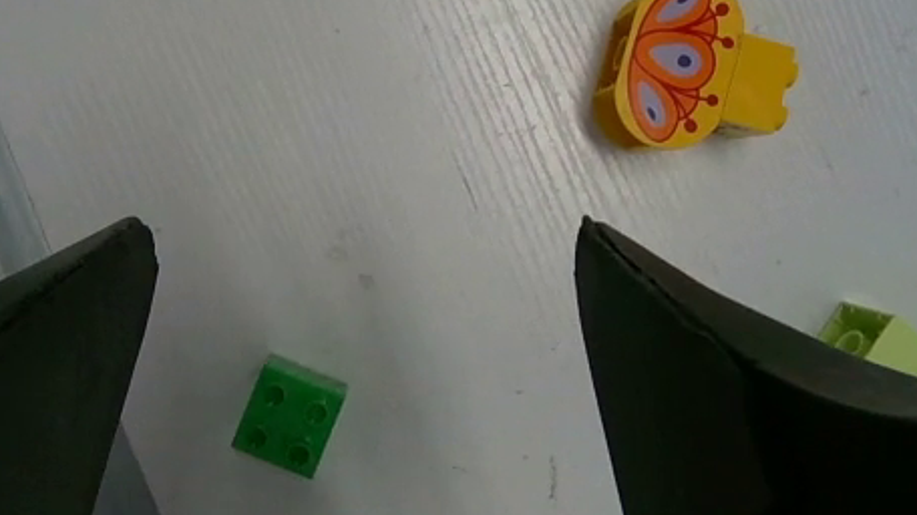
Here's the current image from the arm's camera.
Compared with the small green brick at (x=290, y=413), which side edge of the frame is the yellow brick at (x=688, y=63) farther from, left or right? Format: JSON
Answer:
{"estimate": "left"}
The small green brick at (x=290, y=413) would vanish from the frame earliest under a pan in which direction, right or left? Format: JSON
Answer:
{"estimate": "right"}
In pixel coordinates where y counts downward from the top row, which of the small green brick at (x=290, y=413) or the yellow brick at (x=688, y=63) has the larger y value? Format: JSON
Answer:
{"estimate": "the small green brick"}
